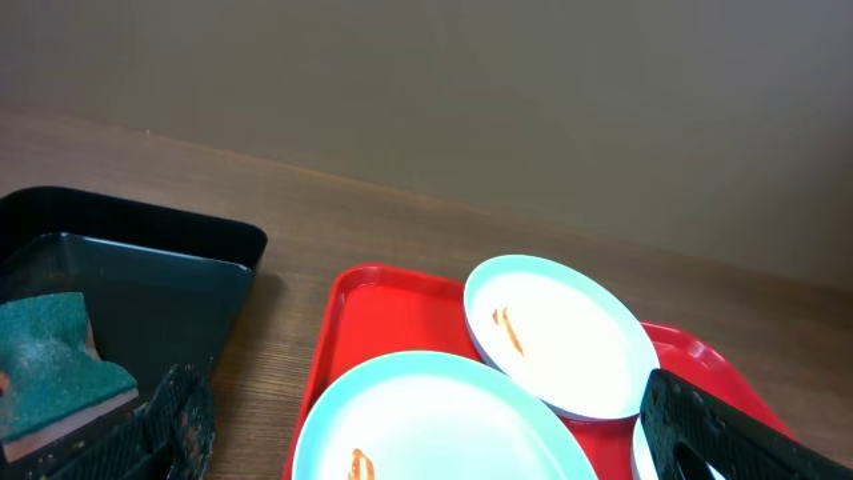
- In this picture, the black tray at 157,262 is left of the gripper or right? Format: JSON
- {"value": "left"}
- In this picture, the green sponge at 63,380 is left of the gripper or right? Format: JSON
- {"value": "left"}
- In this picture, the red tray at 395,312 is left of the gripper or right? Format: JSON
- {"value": "left"}
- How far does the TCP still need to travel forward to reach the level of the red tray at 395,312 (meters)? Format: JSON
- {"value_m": 0.246}
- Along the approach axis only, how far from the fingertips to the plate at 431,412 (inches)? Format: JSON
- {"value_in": 5.7}
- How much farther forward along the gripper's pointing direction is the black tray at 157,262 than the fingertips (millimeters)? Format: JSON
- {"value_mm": 239}
